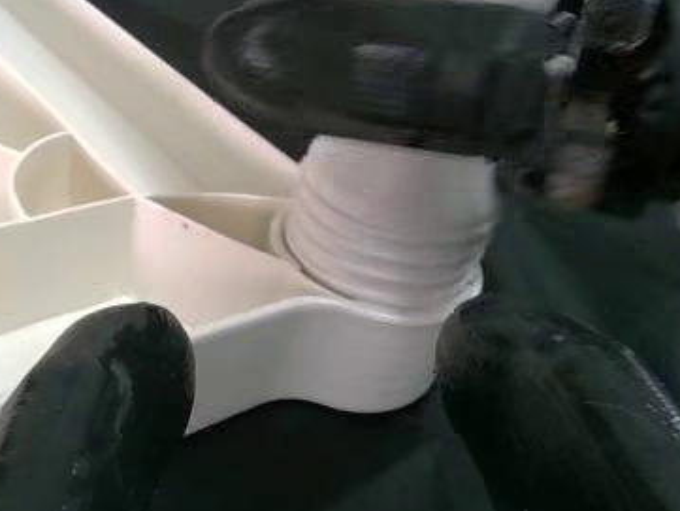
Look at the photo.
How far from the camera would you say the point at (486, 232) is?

Its depth is about 12.1 centimetres.

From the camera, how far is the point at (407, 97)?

Maybe 9.1 centimetres.

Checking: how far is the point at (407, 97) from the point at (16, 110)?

Roughly 10.4 centimetres.

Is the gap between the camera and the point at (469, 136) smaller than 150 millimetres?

yes

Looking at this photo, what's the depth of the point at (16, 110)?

About 15.9 centimetres.

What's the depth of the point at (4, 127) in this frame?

It's about 16.6 centimetres away.

